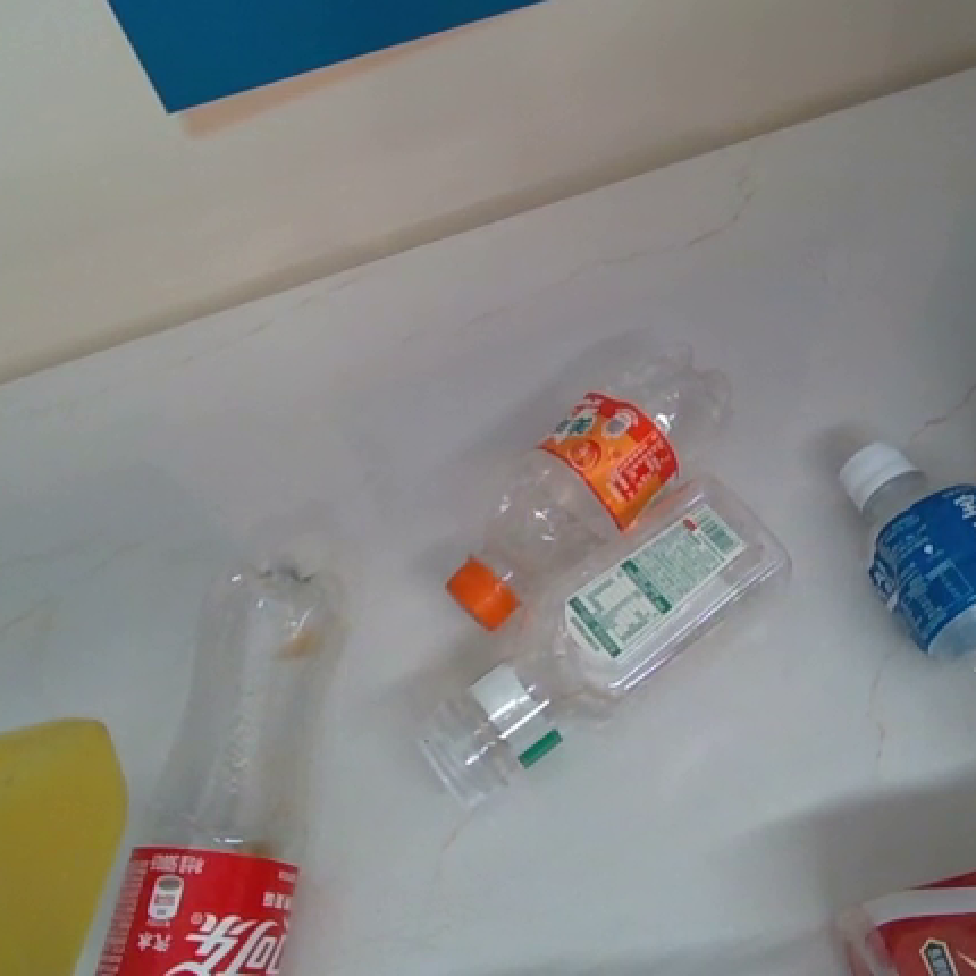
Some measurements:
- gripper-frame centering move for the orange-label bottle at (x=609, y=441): Right: 0.02 meters, down: 0.10 meters.
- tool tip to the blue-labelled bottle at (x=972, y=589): 0.29 meters.
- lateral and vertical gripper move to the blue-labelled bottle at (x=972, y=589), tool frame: Right: 0.16 meters, down: 0.13 meters.
